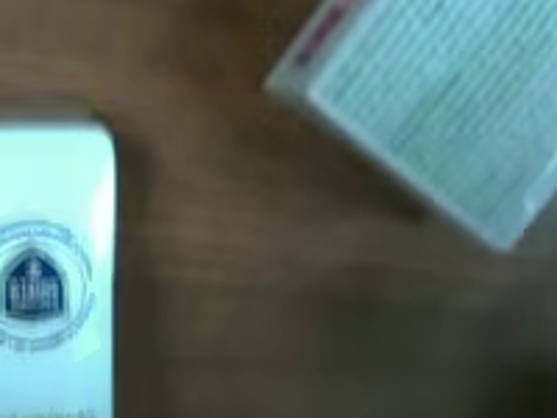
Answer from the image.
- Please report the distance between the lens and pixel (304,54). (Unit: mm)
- Pixel (304,54) sits about 172 millimetres away.
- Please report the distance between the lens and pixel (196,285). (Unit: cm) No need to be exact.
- Pixel (196,285) sits about 19 centimetres away.
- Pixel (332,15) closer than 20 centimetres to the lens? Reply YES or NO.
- YES
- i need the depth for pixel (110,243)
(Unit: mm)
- I'd estimate 141 millimetres.
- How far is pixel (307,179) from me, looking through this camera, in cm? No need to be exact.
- Roughly 19 centimetres from the viewpoint.
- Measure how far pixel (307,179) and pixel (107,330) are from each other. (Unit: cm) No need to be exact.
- It's about 6 centimetres.
